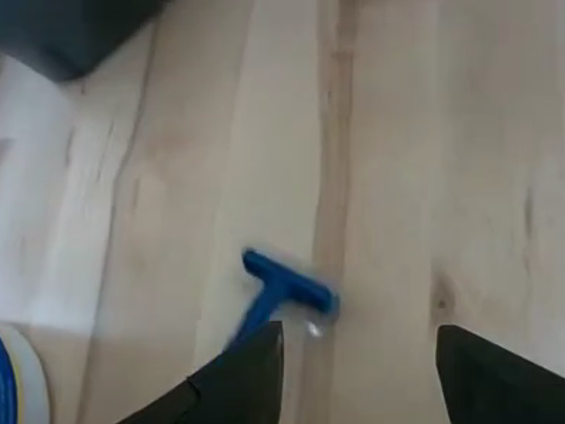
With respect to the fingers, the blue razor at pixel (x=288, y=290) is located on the left.
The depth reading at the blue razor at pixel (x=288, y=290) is 0.165 metres.
